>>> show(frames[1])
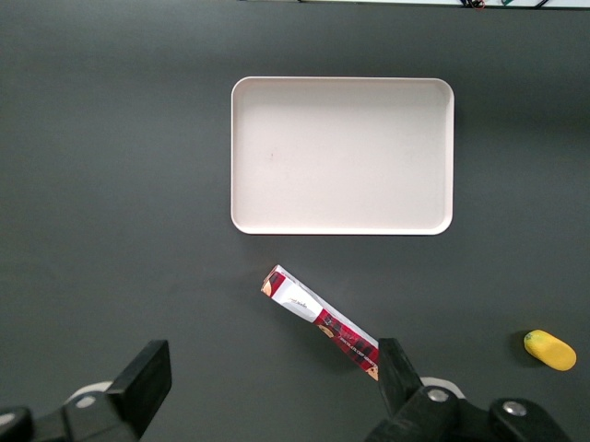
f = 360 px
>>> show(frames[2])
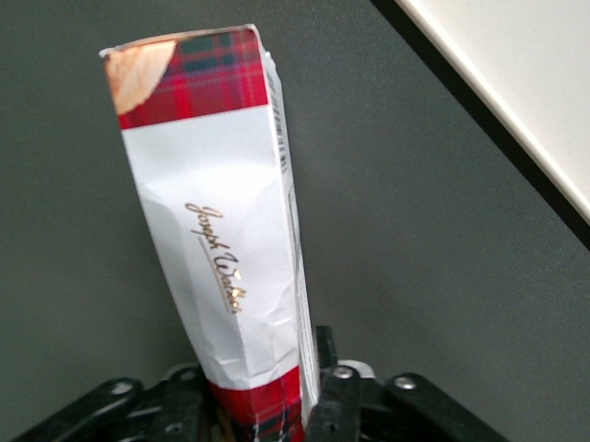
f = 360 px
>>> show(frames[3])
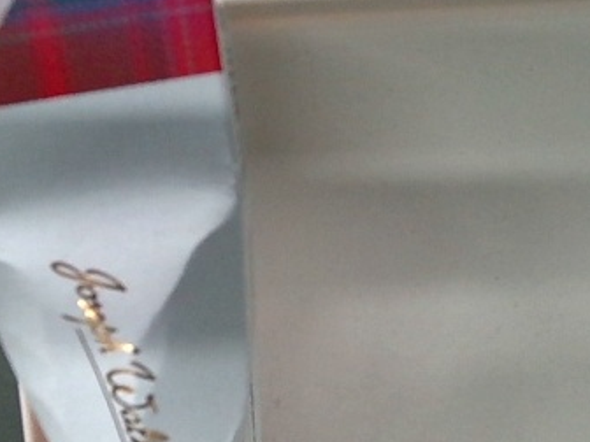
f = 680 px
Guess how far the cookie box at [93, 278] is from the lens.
about 3.8 inches
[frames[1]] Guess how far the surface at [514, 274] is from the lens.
about 24.6 inches
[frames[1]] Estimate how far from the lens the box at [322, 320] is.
about 21.4 inches
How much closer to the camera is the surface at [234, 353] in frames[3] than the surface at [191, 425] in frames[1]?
20.6 inches
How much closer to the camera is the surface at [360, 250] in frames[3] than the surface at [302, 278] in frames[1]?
15.9 inches
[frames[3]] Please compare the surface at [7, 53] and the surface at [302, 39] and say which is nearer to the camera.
the surface at [7, 53]
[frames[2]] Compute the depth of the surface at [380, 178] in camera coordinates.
about 6.7 inches
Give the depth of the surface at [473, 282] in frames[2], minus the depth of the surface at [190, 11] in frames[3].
3.2 inches
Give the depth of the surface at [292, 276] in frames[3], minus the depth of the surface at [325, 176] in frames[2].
2.0 inches
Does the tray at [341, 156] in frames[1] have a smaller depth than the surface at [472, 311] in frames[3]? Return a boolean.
false
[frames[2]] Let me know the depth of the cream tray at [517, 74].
about 6.2 inches
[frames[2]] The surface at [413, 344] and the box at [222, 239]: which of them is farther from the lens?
the surface at [413, 344]
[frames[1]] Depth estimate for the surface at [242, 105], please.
about 24.6 inches
